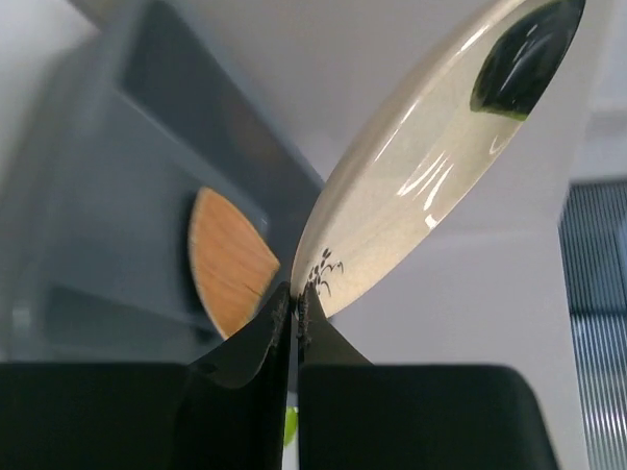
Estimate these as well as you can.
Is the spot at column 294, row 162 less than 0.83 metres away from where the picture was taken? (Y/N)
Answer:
Y
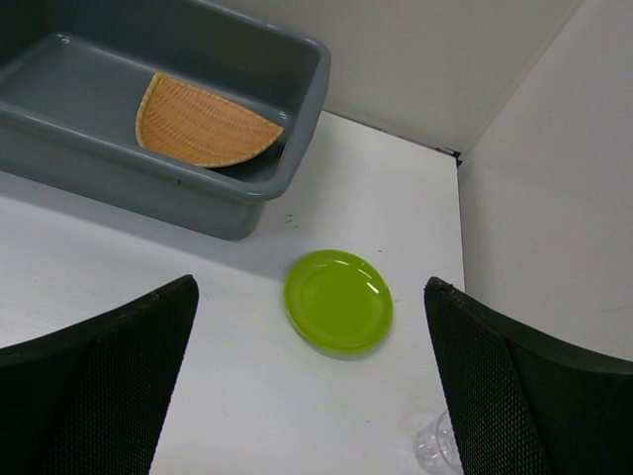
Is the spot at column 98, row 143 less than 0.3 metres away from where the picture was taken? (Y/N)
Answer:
N
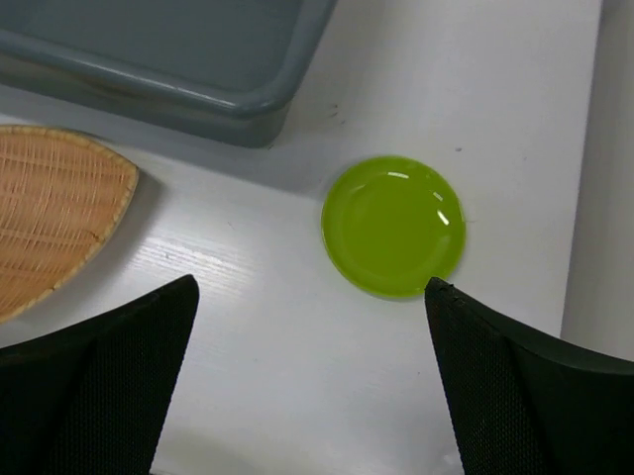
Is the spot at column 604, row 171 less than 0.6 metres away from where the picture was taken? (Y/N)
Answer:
Y
